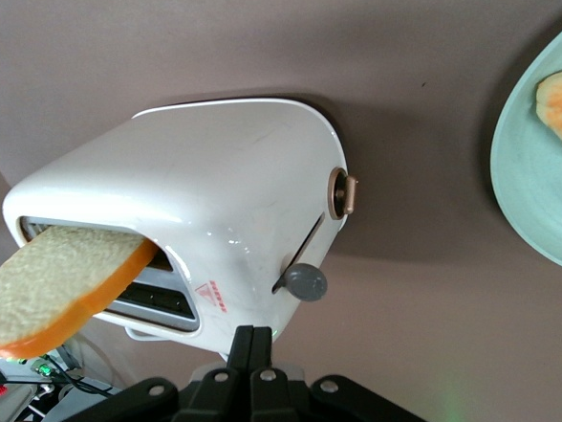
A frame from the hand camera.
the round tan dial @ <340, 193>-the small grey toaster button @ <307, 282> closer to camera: the small grey toaster button
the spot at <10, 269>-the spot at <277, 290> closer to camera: the spot at <277, 290>
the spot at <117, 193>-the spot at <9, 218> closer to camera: the spot at <117, 193>
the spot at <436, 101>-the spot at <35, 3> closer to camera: the spot at <436, 101>
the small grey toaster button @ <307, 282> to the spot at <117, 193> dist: 11.6 centimeters
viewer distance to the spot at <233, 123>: 26.2 centimeters
